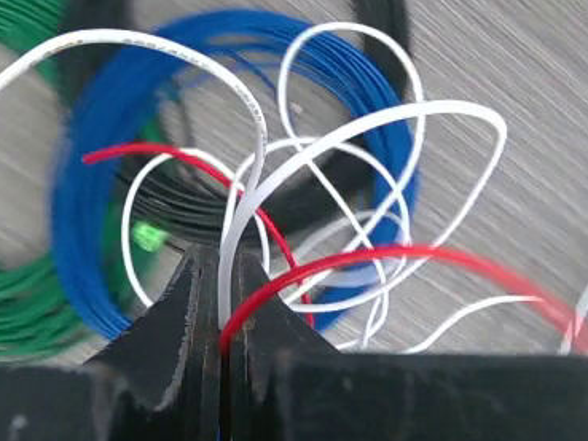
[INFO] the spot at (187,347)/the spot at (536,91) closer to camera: The spot at (187,347).
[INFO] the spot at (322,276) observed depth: 26.3 centimetres.
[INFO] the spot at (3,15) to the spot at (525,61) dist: 22.3 centimetres.
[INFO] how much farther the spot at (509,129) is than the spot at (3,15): 7.6 centimetres.
